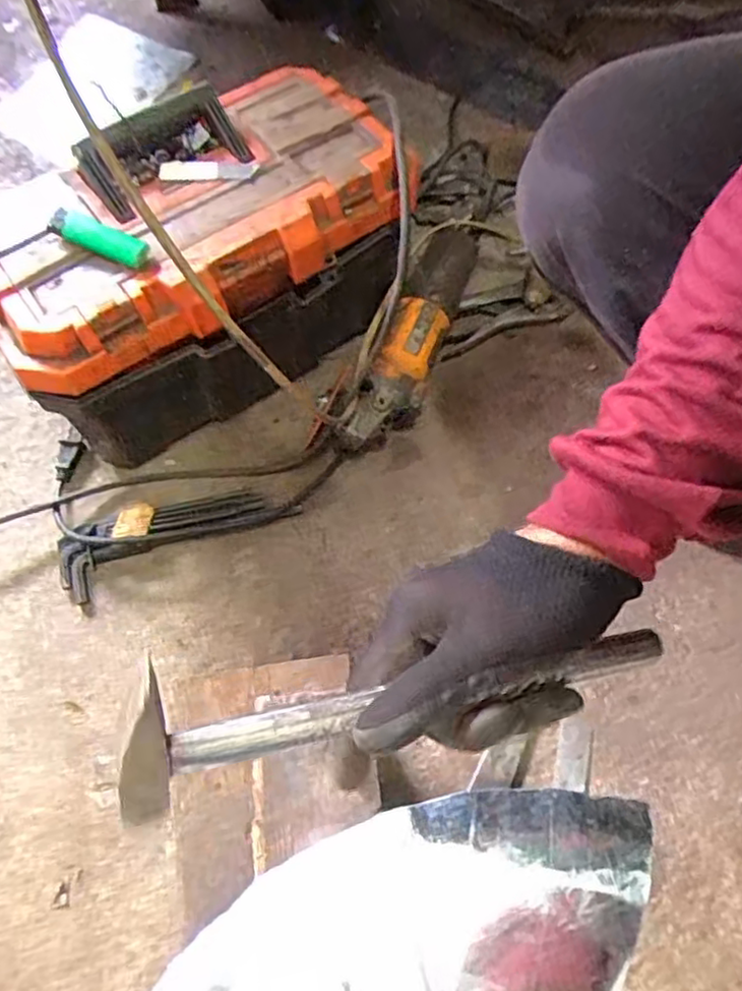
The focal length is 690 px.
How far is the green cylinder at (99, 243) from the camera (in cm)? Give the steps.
Edge pixels: (52, 217), (149, 260)
True span parallel to the image plane ~ 8.3 cm
Span in pixels = sqrt((149 - 52)**2 + (260 - 217)**2) = 106 px
Distance = focal length * true span / span in pixels = 690 * 8.3 / 106 = 54.0 cm
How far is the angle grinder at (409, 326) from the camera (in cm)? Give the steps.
Edge pixels: (475, 237), (352, 449)
True span parallel to the image plane ~ 25.3 cm
Span in pixels = sqrt((475 - 352)**2 + (449 - 237)**2) = 245 px
Distance = focal length * true span / span in pixels = 690 * 25.3 / 245 = 71.3 cm
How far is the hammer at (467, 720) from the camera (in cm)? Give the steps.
Edge pixels: (143, 679), (662, 652)
True span parallel to the image plane ~ 23.1 cm
Span in pixels = sqrt((662 - 143)**2 + (679 - 652)**2) = 520 px
Distance = focal length * true span / span in pixels = 690 * 23.1 / 520 = 30.7 cm
